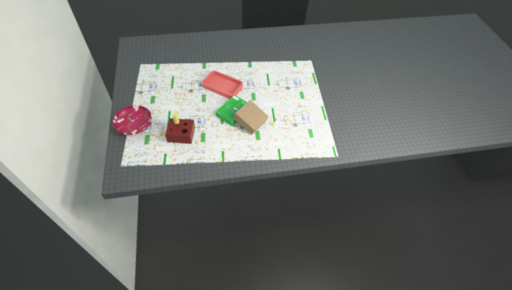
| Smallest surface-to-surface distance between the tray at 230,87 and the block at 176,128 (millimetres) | 148 |
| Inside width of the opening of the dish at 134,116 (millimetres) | 104 |
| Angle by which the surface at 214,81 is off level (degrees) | 0 |
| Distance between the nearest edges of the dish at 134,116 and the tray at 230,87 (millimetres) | 187 |
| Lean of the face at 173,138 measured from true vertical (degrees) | 1 |
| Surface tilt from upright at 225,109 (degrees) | 90 |
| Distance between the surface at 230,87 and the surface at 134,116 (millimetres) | 306 |
